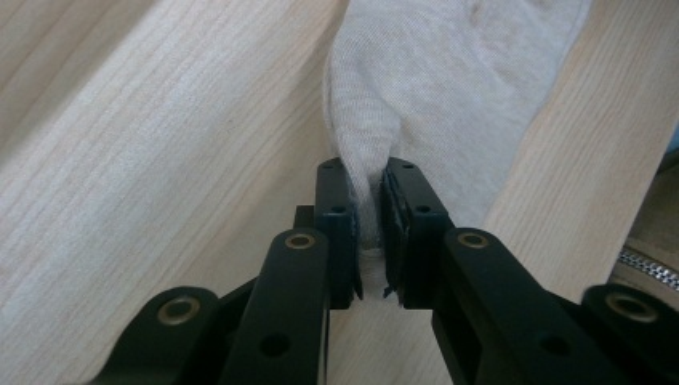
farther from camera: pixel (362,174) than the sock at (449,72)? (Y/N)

N

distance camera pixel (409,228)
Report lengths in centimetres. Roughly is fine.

8 cm

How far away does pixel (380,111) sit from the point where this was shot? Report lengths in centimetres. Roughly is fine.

11 cm

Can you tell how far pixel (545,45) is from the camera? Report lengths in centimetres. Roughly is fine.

14 cm

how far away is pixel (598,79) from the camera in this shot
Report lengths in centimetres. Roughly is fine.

15 cm

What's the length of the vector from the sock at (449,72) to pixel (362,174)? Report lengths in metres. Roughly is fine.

0.05 m

